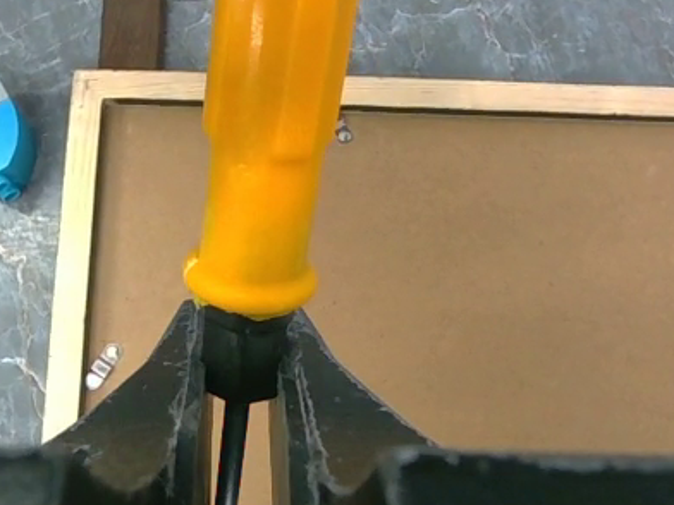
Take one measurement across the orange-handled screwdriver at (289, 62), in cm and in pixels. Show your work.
Physical size ≈ 1.7 cm
Opposite edges: (209, 51), (346, 71)
Apparent size = √((346 − 209)² + (71 − 51)²) = 138 px
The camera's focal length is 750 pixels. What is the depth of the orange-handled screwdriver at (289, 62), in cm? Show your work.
Depth = focal length × physical size / apparent size = 750 × 1.7 / 138 = 9.2 cm
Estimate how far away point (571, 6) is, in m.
0.391
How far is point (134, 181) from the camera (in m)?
0.354
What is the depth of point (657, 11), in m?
0.391
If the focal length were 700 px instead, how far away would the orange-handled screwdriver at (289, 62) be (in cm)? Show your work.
Depth = focal length × physical size / apparent size = 700 × 1.7 / 138 = 8.6 cm
